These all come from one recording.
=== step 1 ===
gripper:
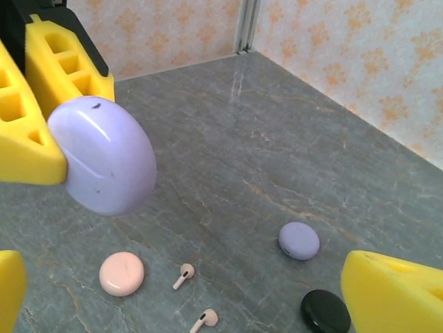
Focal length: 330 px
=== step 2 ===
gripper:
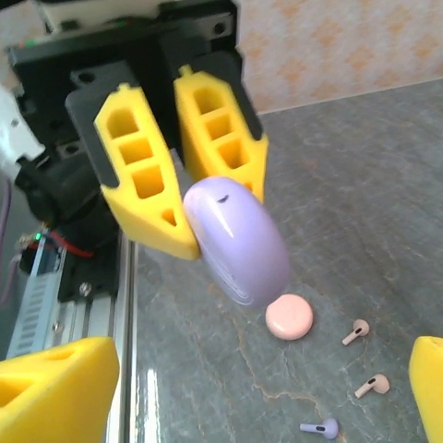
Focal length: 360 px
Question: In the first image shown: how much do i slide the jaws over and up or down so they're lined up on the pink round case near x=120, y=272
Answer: About 2.7 inches to the left and 8.5 inches down.

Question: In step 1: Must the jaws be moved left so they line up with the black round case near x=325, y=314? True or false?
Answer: false

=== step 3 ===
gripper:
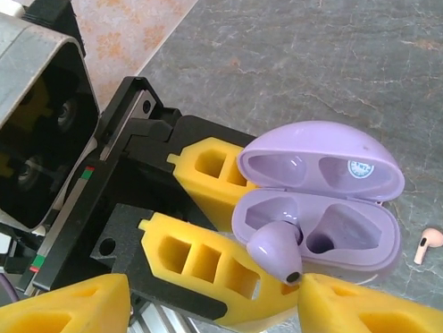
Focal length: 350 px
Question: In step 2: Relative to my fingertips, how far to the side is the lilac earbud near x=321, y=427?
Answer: Roughly 2.0 inches to the right.

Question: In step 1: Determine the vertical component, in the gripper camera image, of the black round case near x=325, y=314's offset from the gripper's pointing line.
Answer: Estimate: 9.2 inches down.

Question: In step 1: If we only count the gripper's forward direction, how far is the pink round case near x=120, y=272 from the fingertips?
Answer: 7.7 inches or so.

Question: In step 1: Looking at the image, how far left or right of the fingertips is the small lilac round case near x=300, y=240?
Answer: Should be 5.6 inches to the right.

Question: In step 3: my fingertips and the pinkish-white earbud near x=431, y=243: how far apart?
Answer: Looks like 10.7 inches.

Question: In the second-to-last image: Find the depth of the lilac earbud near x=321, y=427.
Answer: Around 12.2 inches.

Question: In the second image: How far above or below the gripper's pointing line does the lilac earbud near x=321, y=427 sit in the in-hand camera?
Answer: 8.9 inches down relative to the gripper axis.

